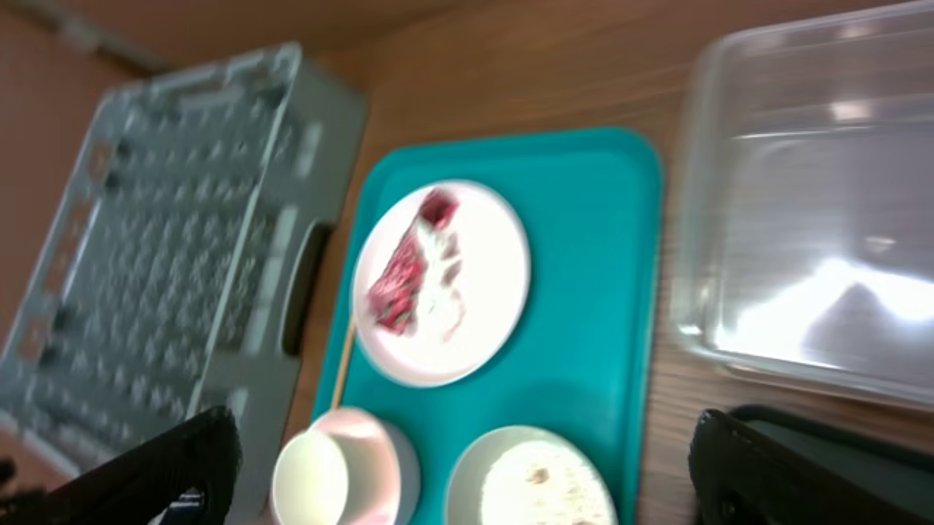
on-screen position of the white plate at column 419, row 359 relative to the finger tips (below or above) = above
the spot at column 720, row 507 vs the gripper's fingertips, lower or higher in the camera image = lower
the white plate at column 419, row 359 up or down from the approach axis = down
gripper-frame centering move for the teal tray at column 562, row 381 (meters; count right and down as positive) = (0.075, 0.165)
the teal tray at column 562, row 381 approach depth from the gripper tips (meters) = 0.223
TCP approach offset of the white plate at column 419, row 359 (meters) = 0.277
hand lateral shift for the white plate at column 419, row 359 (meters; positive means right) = -0.041
